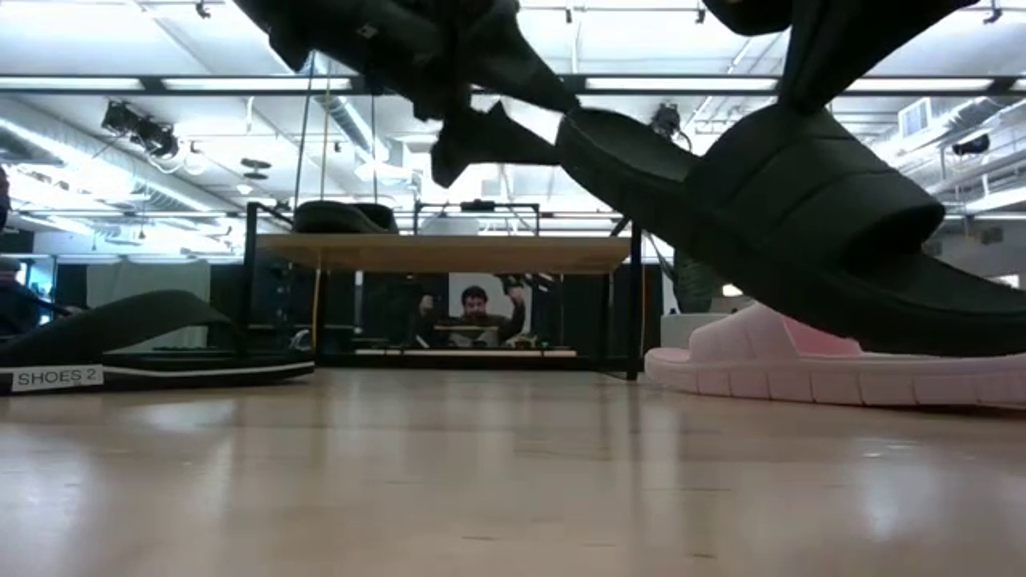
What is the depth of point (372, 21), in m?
0.34
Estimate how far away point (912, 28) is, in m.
0.21
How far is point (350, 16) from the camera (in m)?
0.34
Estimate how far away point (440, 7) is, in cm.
27.7
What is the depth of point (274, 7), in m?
0.37
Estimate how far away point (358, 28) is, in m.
0.34
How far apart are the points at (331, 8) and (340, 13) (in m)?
0.008
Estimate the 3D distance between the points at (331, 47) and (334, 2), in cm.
2.8
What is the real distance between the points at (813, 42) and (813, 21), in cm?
0.8
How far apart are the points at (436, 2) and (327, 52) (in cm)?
12.4
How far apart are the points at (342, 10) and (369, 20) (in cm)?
2.0
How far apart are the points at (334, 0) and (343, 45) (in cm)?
2.7
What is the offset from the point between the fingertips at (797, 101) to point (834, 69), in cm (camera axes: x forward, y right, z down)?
-0.7, 1.1, -1.1
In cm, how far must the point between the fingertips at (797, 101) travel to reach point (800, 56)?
1.8
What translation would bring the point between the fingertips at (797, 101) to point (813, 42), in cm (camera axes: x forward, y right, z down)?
-0.1, 0.6, -2.5
